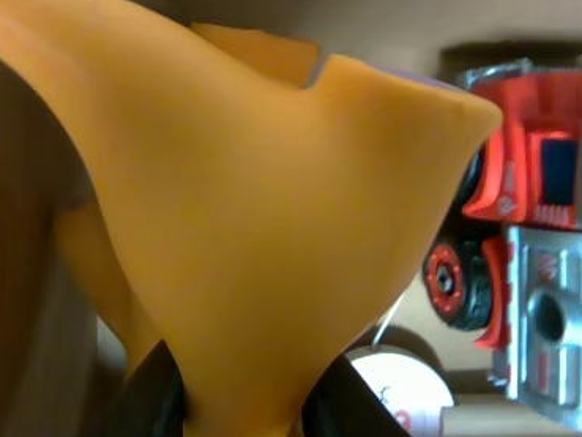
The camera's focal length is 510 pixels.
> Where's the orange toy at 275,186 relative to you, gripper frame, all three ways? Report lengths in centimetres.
right by 0.6; up by 3.9; back by 0.8
